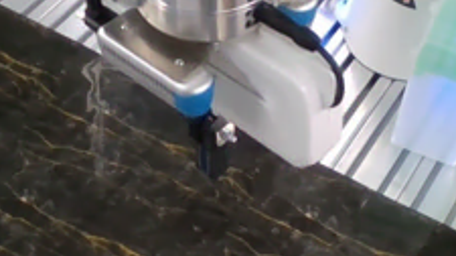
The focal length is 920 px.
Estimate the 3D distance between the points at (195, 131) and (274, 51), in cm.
13.3
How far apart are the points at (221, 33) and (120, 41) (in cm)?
12.8
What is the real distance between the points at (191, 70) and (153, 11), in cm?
6.8
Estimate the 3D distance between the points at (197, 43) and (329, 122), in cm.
9.2
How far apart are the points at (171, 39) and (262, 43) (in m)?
0.057
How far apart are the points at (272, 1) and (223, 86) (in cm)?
6.5
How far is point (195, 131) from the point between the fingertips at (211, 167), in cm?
4.5
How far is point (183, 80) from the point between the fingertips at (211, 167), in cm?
10.3
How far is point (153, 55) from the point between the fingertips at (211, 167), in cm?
11.1
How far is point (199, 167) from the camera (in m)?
0.677
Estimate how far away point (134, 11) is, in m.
0.593
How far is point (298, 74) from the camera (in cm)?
52.3
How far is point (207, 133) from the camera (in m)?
0.637
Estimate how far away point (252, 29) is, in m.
0.530
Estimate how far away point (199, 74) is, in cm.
57.9
